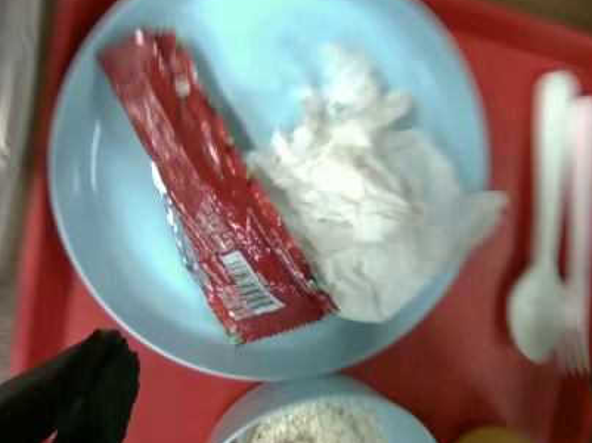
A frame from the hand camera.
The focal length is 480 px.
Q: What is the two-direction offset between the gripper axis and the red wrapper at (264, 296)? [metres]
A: 0.041 metres to the left; 0.056 metres down
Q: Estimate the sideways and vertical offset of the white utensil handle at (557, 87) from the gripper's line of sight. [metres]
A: 0.102 metres to the right; 0.007 metres up
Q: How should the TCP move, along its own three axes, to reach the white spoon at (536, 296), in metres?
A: 0.095 metres to the right; 0.098 metres down; 0.139 metres forward
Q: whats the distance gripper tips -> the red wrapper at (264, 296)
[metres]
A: 0.111 metres
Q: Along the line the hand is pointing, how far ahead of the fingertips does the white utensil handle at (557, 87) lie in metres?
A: 0.179 metres
